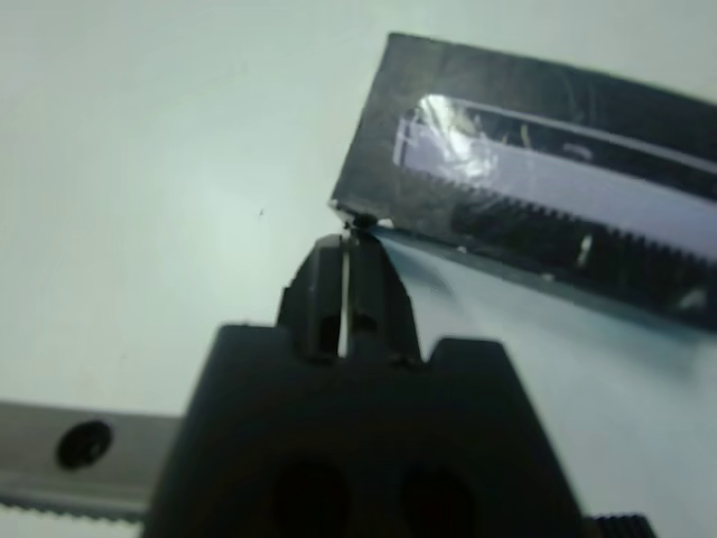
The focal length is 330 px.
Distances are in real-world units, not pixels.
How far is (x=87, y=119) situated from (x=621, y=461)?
24.6 cm

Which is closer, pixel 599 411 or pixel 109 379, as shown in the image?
pixel 599 411

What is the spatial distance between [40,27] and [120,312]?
161mm

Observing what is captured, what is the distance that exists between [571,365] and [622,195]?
2.10 inches

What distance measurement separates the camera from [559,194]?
8.4cm

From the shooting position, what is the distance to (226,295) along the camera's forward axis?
0.426 feet

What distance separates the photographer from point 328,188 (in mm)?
124

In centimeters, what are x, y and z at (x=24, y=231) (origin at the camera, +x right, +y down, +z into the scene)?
(-15.2, -1.9, 15.5)

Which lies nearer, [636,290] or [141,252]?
[636,290]

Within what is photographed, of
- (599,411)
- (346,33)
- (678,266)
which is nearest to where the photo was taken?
(678,266)

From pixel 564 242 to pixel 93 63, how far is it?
208 millimetres

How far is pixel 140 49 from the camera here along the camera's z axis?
14.8 centimetres

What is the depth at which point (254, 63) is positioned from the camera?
13.5 centimetres

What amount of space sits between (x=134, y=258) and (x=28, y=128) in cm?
9.6

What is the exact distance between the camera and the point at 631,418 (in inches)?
3.88

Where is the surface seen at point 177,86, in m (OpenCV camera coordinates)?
(-0.071, -0.080, 0.142)

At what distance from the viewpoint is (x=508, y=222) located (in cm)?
8.5

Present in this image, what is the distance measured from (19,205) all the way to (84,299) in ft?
0.208

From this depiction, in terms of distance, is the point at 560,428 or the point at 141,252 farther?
the point at 141,252

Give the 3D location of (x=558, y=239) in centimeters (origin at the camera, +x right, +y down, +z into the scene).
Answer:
(5.4, -0.8, 8.3)

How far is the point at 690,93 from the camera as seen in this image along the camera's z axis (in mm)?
101

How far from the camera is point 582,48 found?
0.358ft

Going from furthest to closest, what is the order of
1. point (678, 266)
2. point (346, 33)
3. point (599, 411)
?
point (346, 33) > point (599, 411) > point (678, 266)
